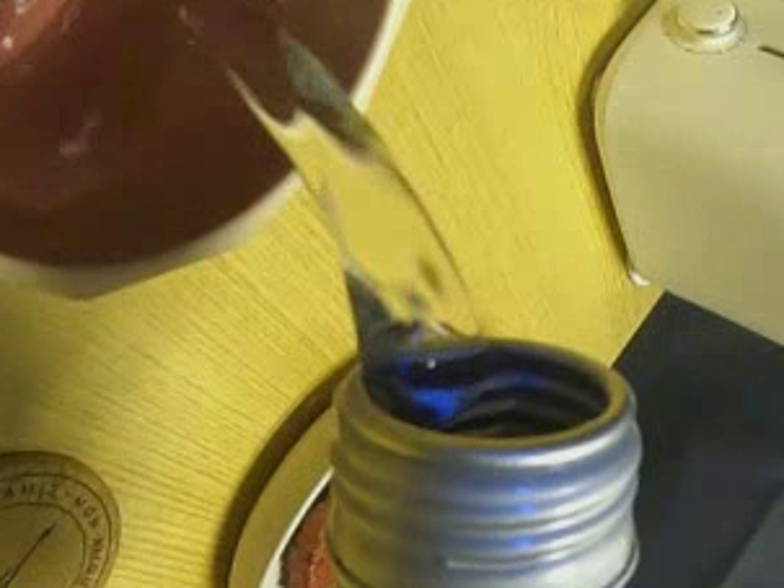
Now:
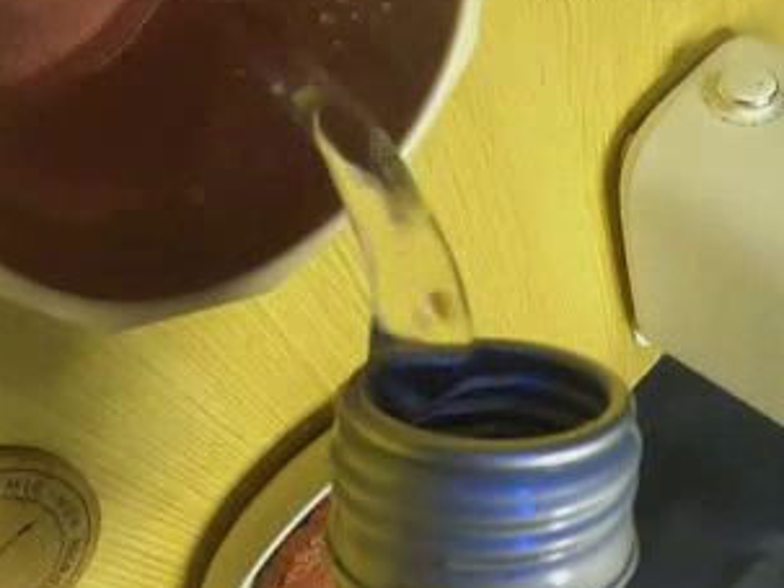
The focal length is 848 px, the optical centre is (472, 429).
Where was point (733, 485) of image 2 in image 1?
[748, 411]
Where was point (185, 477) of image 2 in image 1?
[199, 464]
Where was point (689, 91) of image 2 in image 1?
[650, 27]
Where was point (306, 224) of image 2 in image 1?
[269, 178]
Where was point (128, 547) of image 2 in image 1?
[151, 542]
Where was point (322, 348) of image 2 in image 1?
[316, 318]
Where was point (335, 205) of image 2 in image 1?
[295, 164]
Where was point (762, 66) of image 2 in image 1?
out of view
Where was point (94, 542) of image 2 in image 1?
[117, 540]
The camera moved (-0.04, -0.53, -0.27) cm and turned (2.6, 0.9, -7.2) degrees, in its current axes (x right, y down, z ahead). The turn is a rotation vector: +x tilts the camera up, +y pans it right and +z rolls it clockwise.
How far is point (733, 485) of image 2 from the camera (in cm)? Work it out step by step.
In image 1: (748, 411)
Lens distortion: too large to triangulate
Estimated depth ≈ 61.2 cm
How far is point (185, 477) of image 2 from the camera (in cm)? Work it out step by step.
In image 1: (199, 464)
Lens distortion: too large to triangulate
Estimated depth ≈ 28.8 cm
